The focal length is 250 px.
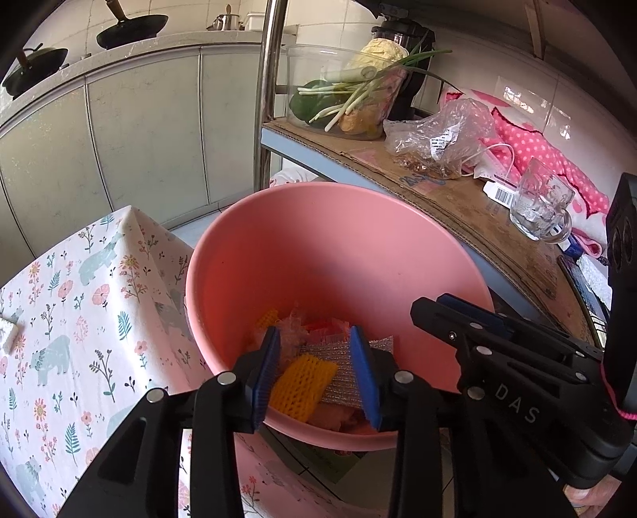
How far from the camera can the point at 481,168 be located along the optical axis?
31.3cm

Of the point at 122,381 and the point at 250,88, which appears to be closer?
the point at 122,381

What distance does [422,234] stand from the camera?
0.228 metres

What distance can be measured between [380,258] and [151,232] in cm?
28.1

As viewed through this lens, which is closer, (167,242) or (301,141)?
(167,242)

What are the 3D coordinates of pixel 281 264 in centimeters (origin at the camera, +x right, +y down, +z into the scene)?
(-3.9, -0.7, 26.5)

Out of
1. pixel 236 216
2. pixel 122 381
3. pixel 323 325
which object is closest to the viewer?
pixel 122 381

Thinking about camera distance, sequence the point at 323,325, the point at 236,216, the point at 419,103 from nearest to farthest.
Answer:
1. the point at 236,216
2. the point at 323,325
3. the point at 419,103

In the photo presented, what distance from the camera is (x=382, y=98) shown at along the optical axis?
12.79 inches

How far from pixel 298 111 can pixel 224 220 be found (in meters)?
0.296

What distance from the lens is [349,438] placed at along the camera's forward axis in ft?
0.281

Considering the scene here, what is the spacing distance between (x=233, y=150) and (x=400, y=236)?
876 mm

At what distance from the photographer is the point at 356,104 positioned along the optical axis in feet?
1.038

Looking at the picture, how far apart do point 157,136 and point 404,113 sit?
0.761m

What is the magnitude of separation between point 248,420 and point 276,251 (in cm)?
19.8

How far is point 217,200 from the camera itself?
3.198ft

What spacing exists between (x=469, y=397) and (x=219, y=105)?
3.224 ft

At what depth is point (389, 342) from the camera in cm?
25.5

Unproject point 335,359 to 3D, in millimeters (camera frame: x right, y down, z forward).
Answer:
(20, 99, 262)

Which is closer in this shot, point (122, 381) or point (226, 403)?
point (226, 403)

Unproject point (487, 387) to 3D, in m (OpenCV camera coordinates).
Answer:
(0.061, 0.041, 0.065)

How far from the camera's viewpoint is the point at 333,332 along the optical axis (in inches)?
12.82

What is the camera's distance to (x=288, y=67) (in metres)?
0.307
